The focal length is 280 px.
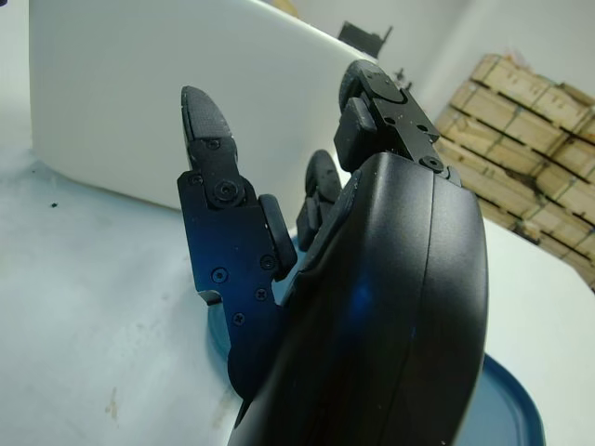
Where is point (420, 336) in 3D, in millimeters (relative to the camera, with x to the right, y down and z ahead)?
(26, 23, 54)

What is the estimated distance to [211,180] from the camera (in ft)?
0.254

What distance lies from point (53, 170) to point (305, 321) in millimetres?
253

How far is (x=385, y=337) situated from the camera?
0.053m

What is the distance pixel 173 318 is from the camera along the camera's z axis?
169mm

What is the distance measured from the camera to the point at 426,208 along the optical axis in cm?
6.9

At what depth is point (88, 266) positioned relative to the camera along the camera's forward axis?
0.173 m

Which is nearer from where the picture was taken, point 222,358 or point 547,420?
point 222,358

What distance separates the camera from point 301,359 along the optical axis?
0.057 m

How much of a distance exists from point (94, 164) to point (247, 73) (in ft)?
0.429

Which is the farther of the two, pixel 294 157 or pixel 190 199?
pixel 294 157

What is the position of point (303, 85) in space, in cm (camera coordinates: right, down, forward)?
(1.0, -8.5, 17.9)

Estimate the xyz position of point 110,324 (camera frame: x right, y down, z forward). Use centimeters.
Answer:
(-9.8, 5.9, 15.3)

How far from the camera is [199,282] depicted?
0.070 metres

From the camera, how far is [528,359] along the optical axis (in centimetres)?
27.1

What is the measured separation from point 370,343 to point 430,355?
1.2 centimetres

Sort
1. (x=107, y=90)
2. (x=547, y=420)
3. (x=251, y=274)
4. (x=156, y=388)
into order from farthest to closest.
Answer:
(x=547, y=420) > (x=107, y=90) > (x=156, y=388) > (x=251, y=274)

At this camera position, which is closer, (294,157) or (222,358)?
(222,358)

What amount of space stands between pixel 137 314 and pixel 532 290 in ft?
1.633

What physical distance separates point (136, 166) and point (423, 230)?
0.206m

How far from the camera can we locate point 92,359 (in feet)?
0.452

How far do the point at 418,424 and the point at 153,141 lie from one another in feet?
0.685

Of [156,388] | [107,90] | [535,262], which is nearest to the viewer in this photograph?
[156,388]
